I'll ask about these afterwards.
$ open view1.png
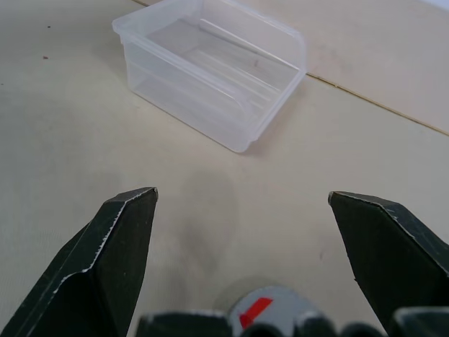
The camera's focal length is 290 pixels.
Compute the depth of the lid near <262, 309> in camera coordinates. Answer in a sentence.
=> The depth at the lid near <262, 309> is 120 mm.
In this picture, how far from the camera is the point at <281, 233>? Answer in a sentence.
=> The point at <281, 233> is at a depth of 152 mm.
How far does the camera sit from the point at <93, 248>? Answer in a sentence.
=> Along the camera's viewing axis, the point at <93, 248> is 62 mm out.
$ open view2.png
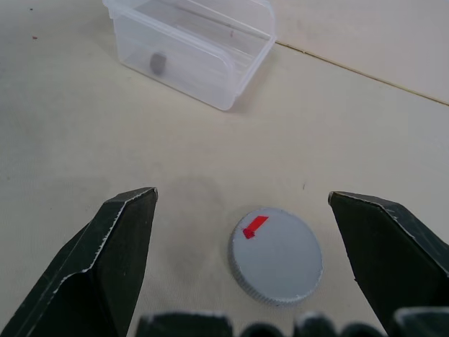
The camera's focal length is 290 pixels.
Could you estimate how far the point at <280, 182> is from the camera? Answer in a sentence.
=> From the lens, the point at <280, 182> is about 180 mm away.
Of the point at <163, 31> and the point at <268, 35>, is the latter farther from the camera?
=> Yes
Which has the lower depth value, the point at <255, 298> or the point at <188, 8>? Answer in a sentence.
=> In the depth comparison of the point at <255, 298> and the point at <188, 8>, the closer one is the point at <255, 298>.
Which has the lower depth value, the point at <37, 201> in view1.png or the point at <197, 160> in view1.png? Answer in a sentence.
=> Measured from the camera, the closer of the point at <37, 201> in view1.png and the point at <197, 160> in view1.png is the point at <37, 201> in view1.png.
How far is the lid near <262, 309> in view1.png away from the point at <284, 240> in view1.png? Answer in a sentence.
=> The actual distance between the lid near <262, 309> in view1.png and the point at <284, 240> in view1.png is close to 40 mm.
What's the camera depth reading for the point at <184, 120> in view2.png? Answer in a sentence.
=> The distance from the camera to the point at <184, 120> in view2.png is 195 mm.
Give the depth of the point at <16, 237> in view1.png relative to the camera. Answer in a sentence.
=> Relative to the camera, the point at <16, 237> in view1.png sits at a depth of 118 mm.
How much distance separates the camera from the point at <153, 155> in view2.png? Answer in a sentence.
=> The depth of the point at <153, 155> in view2.png is 170 mm.
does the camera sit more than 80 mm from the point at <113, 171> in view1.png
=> Yes
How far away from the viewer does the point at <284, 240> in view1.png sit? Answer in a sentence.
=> The point at <284, 240> in view1.png appears at a camera distance of 150 mm.
